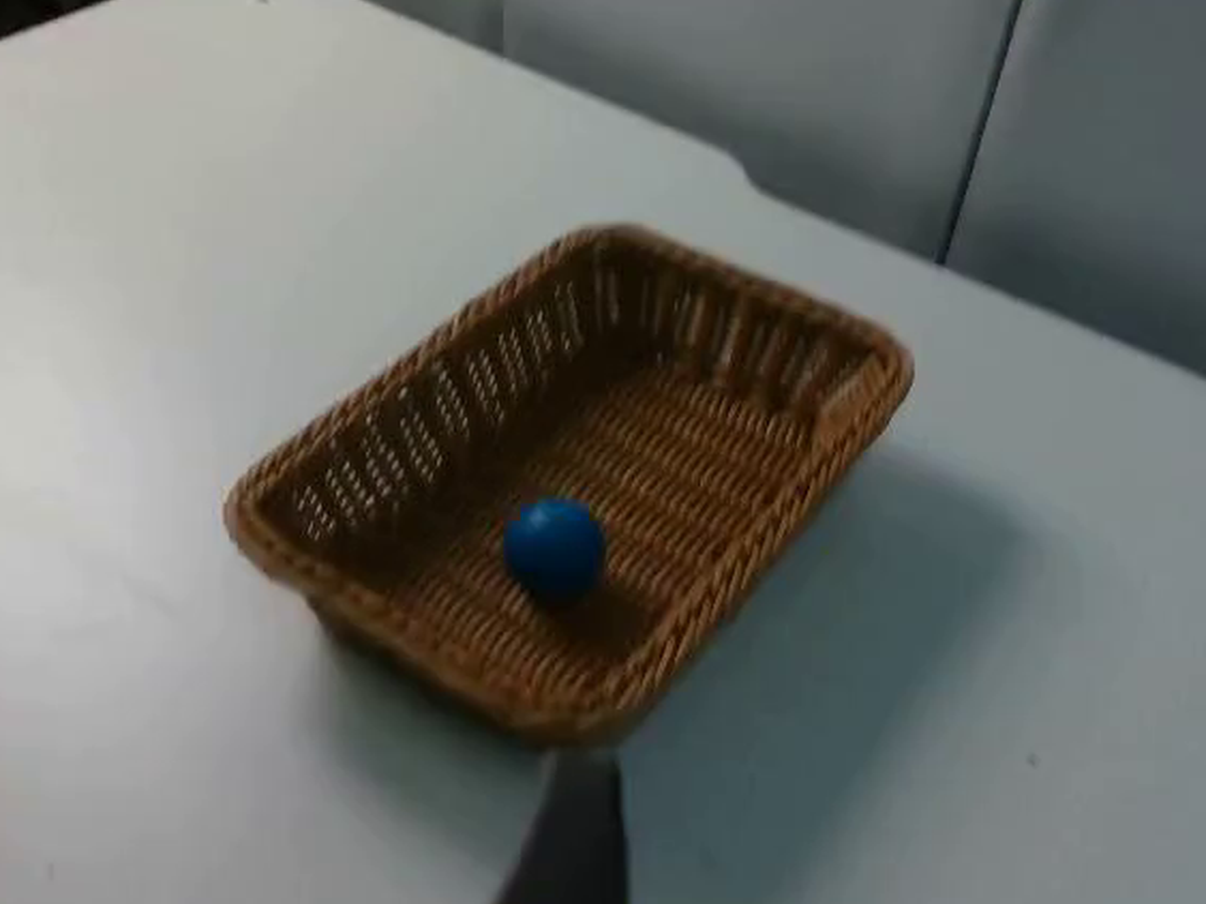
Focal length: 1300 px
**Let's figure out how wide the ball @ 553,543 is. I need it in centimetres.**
Probably around 4.2 cm.

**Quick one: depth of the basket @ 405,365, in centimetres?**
I'd say 58.9 cm.

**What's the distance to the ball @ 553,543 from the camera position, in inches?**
It's roughly 21.2 in from the lens.

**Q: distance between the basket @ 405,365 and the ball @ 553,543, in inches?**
Approximately 4.5 in.

